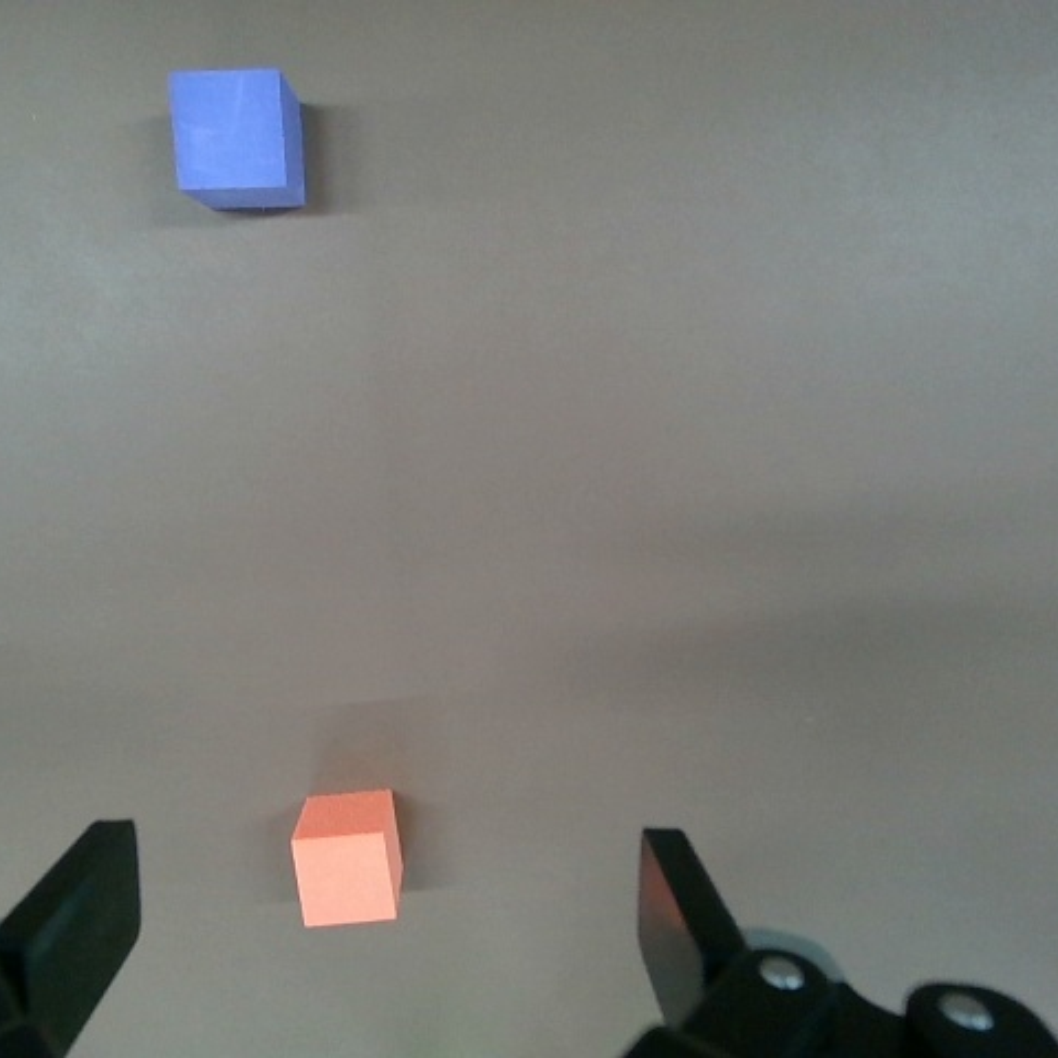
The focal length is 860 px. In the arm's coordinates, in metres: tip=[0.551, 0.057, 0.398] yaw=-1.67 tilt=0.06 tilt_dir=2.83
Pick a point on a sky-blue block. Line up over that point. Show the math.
Sky-blue block: pixel (239, 153)
Where the gripper would land: (437, 519)
Error right in the picture ≈ -0.103 m
Error up in the picture ≈ 0.212 m
Picture right, in the arm's axes = (cos(yaw), sin(yaw)) = (cos(-1.67), sin(-1.67)) = (-0.099, -0.995)
Picture up, in the arm's axes = (-sin(yaw), cos(yaw)) = (0.995, -0.099)
Move = error right × picture right + error up × picture up = -0.103 × (-0.099, -0.995) + 0.212 × (0.995, -0.099) = (0.221, 0.081) m
Target = tip + move = (0.551, 0.057) + (0.221, 0.081) = (0.772, 0.138) m
Length of the move = √(0.221² + 0.081²) = 0.235 m
Lined up before the move (within 0.02 m)? 0.235 ≥ 0.02, so no
